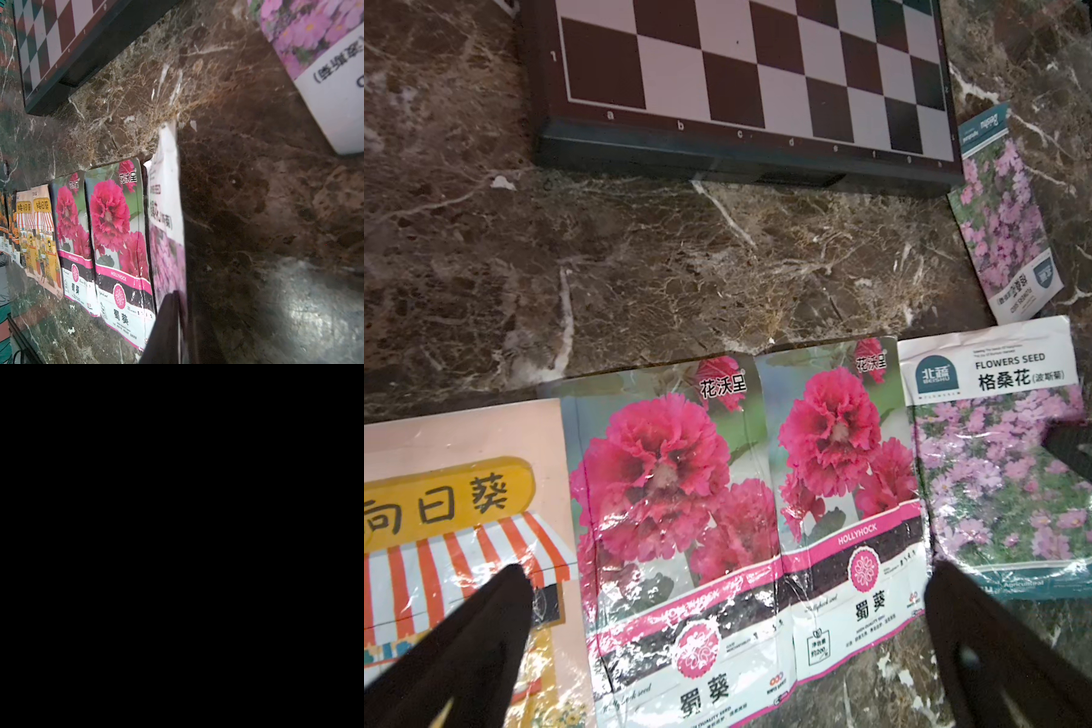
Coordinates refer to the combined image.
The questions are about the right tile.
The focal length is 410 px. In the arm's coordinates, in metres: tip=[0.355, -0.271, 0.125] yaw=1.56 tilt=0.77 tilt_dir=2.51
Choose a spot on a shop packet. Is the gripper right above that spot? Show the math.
Shop packet: pixel (372, 534)
Where the gripper would land: (612, 501)
Gap right in the image ~ -0.085 m
Gap up in the image ~ -0.003 m
Image right, in the arm's axes = (cos(yaw), sin(yaw)) = (cos(1.56), sin(1.56)) = (0.011, 1.000)
Image up, in the arm's axes = (-sin(yaw), cos(yaw)) = (-1.000, 0.011)
Move = gap right * image right + gap up * image up = -0.085 * (0.011, 1.000) + (-0.003) * (-1.000, 0.011) = (0.002, -0.085) m
Goal = tip + move = (0.355, -0.271) + (0.002, -0.085) = (0.357, -0.356) m
Length of the move = sqrt(0.002**2 + (-0.085)**2) = 0.085 m
Lined up (within 0.02 m)? 0.085 >= 0.02, so no
